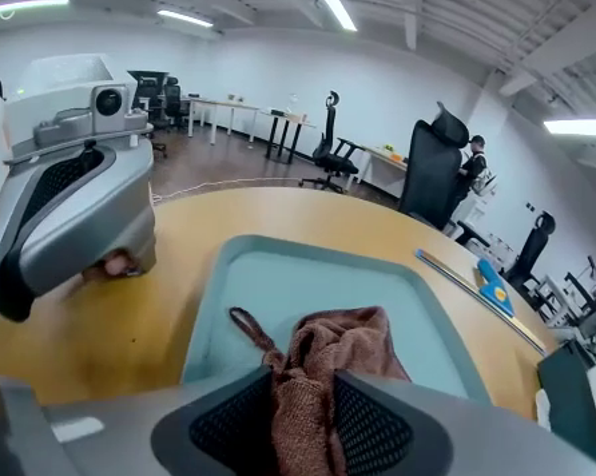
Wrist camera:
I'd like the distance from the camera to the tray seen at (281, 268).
The tray seen at (281, 268) appears at a camera distance of 195 mm.

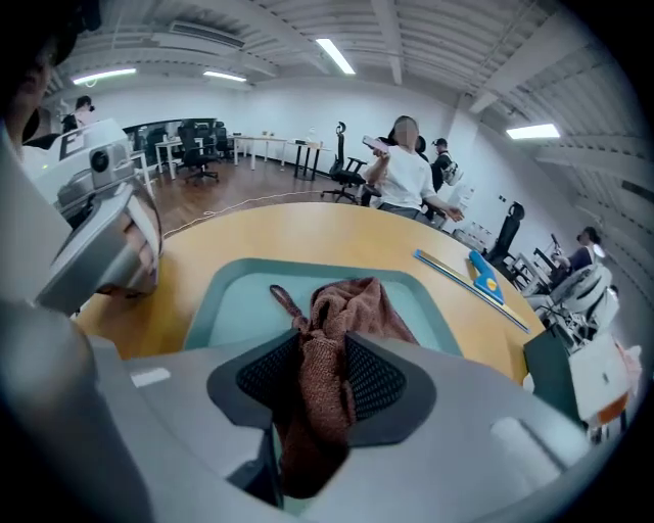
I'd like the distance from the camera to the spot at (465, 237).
The spot at (465, 237) appears at a camera distance of 2944 mm.

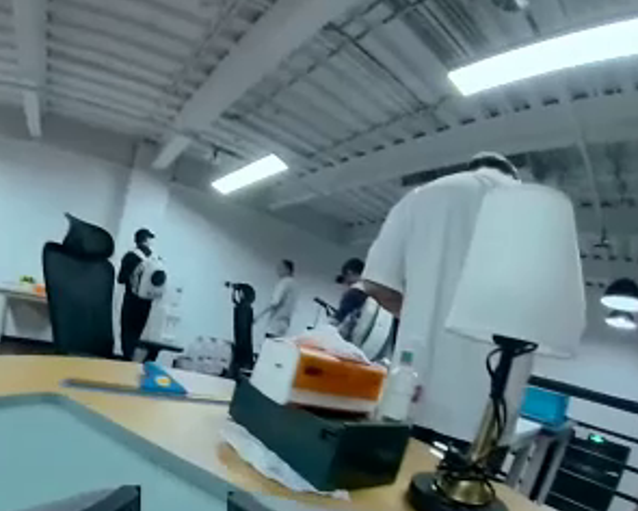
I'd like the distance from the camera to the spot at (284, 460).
The spot at (284, 460) appears at a camera distance of 357 mm.

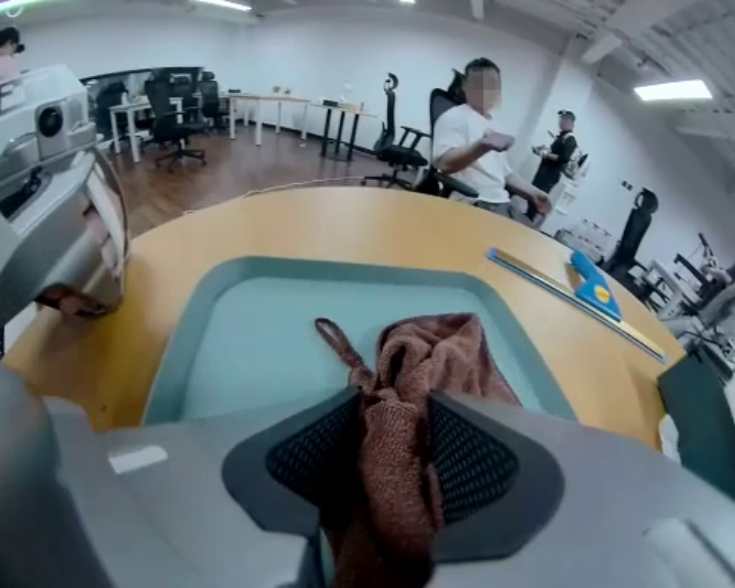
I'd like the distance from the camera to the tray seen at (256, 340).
The tray seen at (256, 340) appears at a camera distance of 138 mm.

